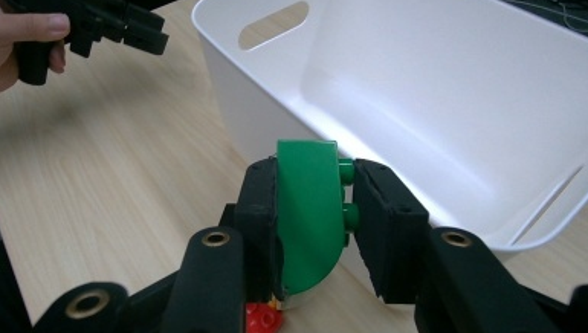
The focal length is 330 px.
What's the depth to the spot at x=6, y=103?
About 15.4 inches
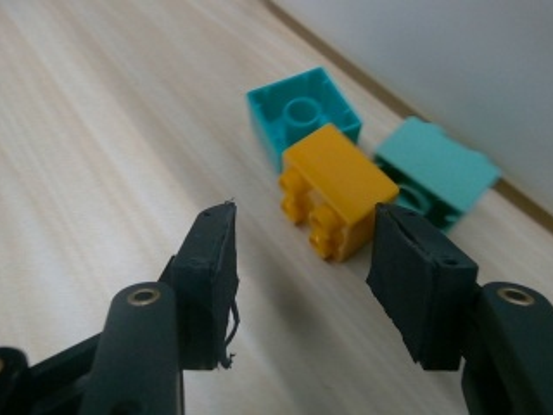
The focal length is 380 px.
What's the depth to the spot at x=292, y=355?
About 4.6 inches
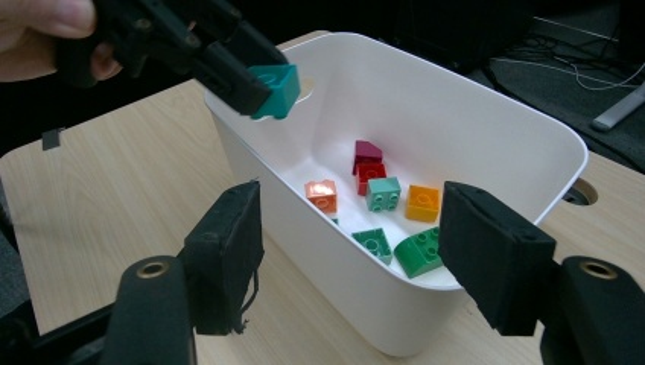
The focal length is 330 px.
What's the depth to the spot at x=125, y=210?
About 15.1 inches
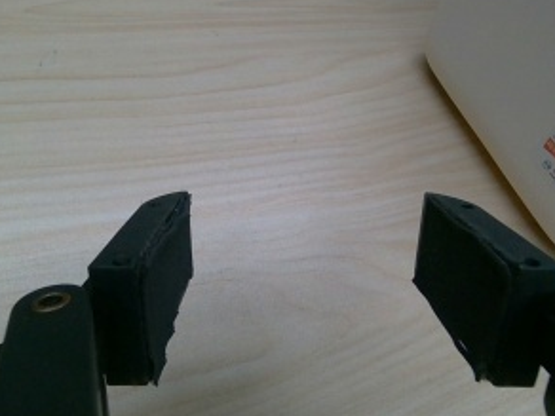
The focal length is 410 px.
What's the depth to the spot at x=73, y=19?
About 8.1 inches
